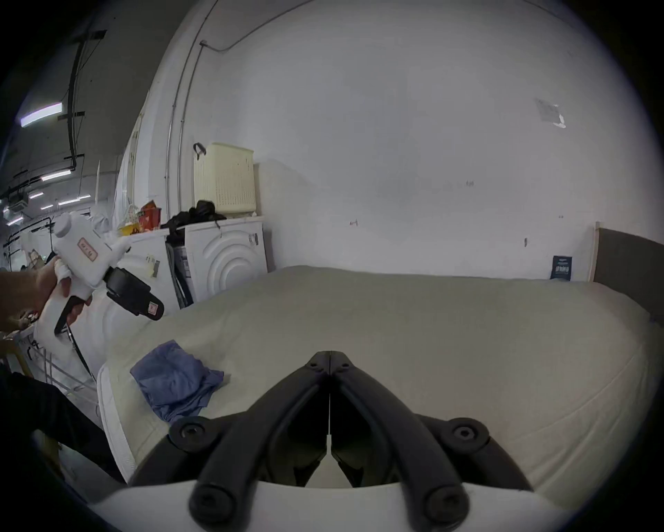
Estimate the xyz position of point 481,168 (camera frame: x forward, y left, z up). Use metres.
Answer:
(0.715, -0.745, 0.488)

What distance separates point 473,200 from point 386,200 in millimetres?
458

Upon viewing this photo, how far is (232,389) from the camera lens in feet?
0.964

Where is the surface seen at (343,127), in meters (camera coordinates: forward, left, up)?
(0.967, -0.064, 0.814)

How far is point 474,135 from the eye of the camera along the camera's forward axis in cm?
67.8

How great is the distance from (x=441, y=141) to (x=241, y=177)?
1.205 meters

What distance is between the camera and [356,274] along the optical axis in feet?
3.308

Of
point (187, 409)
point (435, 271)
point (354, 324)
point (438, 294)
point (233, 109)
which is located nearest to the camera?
point (187, 409)

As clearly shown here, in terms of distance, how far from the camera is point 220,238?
928mm

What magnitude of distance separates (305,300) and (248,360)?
0.346 meters

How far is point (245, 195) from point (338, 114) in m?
0.789

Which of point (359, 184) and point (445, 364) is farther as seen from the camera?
point (359, 184)

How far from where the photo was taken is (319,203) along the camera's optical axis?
114.8 centimetres

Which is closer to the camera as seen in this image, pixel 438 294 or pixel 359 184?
pixel 438 294

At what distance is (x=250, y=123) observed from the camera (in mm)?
1211

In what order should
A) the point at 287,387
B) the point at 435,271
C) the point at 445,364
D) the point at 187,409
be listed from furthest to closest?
the point at 435,271, the point at 445,364, the point at 187,409, the point at 287,387

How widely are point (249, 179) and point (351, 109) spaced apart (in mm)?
805

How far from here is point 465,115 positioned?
66.3 centimetres

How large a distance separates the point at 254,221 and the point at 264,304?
0.681 metres

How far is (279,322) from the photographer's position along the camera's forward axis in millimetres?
552

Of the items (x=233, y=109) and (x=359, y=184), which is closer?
(x=359, y=184)

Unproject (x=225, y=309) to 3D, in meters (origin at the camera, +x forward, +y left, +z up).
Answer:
(0.645, 0.392, -0.158)

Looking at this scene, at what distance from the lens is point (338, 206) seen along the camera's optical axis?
1102 mm
